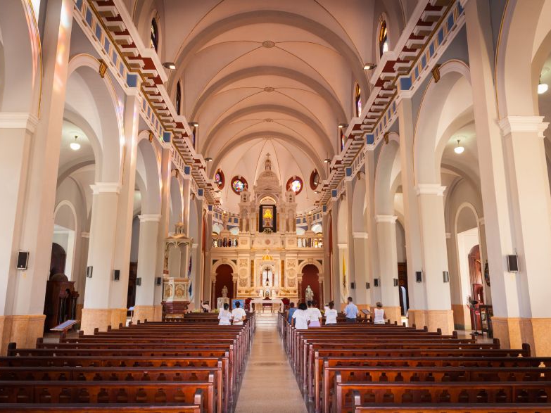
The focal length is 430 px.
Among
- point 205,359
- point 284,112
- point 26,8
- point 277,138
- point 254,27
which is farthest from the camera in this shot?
point 277,138

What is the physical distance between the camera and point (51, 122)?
6601 mm

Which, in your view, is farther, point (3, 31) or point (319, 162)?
point (319, 162)

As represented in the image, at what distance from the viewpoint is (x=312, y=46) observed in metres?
17.3

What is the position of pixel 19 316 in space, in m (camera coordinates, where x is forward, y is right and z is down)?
(5.91, -3.55, 1.53)

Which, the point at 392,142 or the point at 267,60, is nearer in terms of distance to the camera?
the point at 392,142

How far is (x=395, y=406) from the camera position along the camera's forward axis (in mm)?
2573

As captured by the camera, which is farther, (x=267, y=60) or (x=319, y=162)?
(x=319, y=162)

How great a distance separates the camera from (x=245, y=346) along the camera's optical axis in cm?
910

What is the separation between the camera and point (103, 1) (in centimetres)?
855

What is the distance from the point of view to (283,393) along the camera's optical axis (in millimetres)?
6198

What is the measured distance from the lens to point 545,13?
277 inches

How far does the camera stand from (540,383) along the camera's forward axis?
315 centimetres

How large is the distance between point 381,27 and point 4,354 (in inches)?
507

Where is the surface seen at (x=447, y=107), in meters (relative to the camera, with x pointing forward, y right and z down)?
(10.90, 4.33, -2.48)

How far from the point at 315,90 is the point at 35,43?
1417 centimetres

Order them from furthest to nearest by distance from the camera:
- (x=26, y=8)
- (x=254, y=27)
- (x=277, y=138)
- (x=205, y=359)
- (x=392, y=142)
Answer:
(x=277, y=138) > (x=254, y=27) > (x=392, y=142) > (x=26, y=8) > (x=205, y=359)

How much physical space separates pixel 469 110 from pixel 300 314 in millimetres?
7002

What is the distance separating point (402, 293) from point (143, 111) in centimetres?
1953

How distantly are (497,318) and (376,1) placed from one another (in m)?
10.7

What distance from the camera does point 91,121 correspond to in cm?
1118

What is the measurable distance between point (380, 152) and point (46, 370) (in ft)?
39.1

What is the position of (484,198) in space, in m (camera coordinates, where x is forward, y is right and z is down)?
(7.01, 3.37, -0.13)
